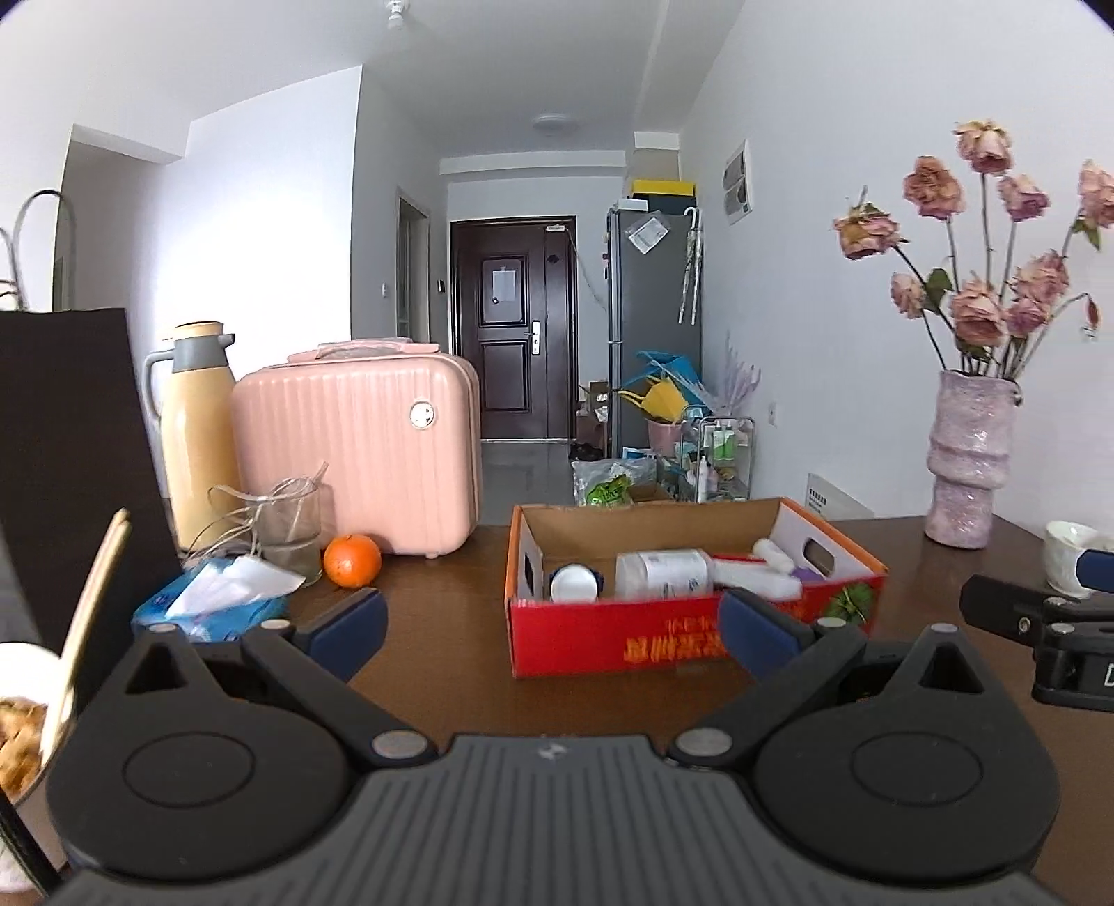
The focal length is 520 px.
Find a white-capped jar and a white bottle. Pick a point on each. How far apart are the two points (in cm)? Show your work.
White-capped jar: pixel (575, 585), depth ≈ 46.1 cm
White bottle: pixel (662, 572), depth ≈ 43.9 cm
Difference across the image ≈ 7.6 cm
Depth difference = 46.1 - 43.9 = 2.2 cm
Total distance = sqrt(difference across the image^2 + depth difference^2) = sqrt(7.6^2 + 2.2^2) = 7.9 cm
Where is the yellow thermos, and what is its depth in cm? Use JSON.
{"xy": [199, 424], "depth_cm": 57.5}
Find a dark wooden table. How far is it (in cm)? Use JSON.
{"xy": [439, 628], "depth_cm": 46.5}
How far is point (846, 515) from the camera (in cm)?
130.8
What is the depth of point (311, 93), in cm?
229.2
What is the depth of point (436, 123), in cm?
330.9
